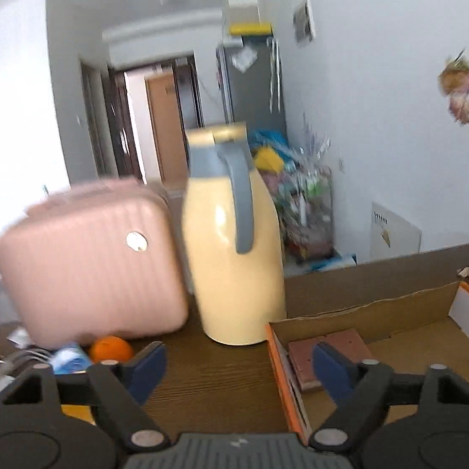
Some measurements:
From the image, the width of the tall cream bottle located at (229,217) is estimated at 13.1 centimetres.
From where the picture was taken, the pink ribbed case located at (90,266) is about 42.4 centimetres away.
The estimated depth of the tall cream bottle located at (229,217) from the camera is 37.9 centimetres.
